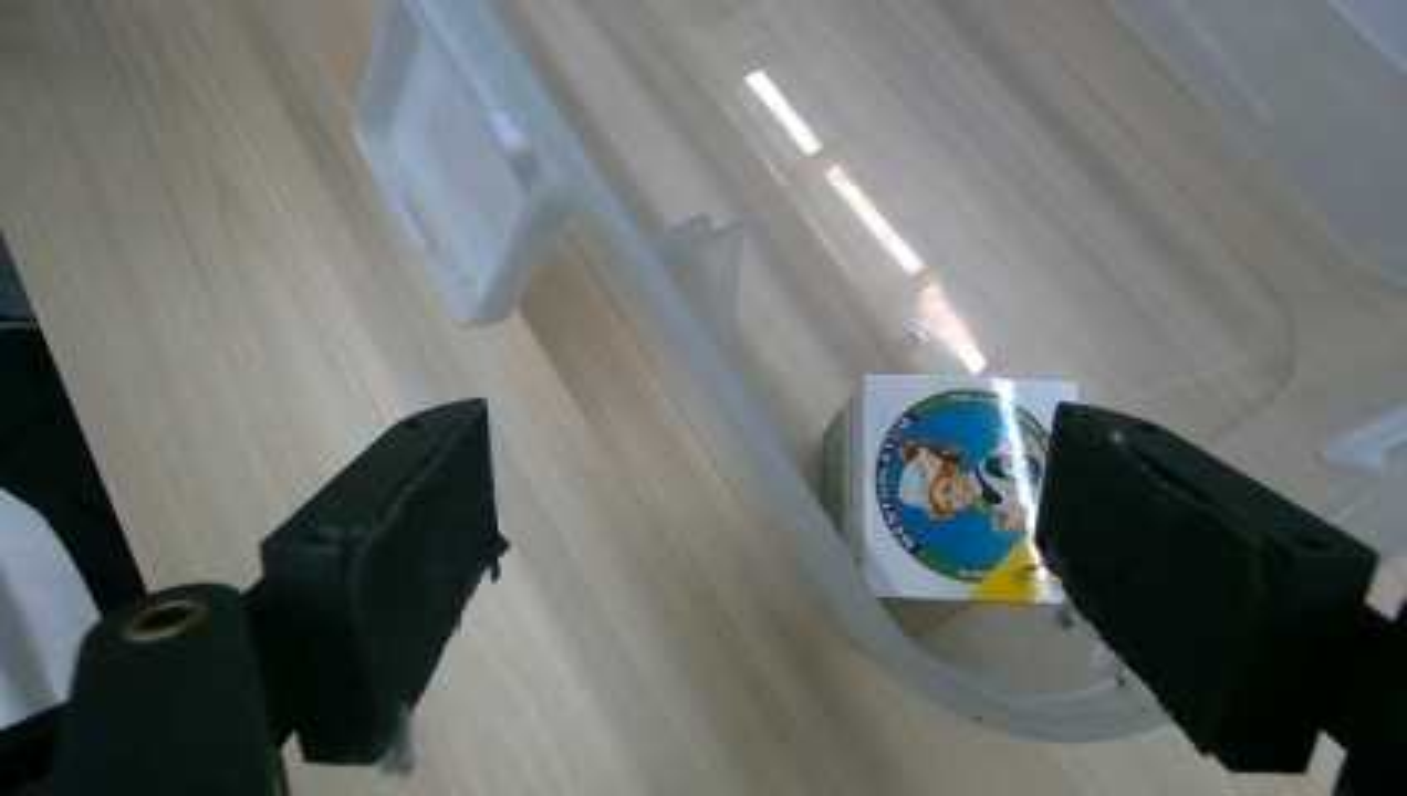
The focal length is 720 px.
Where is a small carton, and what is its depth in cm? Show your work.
Location: (934, 449)
Endpoints: (940, 600), (952, 378)
Apparent size = sqrt((952 - 940)^2 + (600 - 378)^2) = 222 px
Physical size: about 4.4 cm
Depth = focal length * physical size / apparent size = 720 * 4.4 / 222 = 14.3 cm
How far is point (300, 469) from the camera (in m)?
0.211
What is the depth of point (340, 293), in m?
0.227
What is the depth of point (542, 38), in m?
0.254
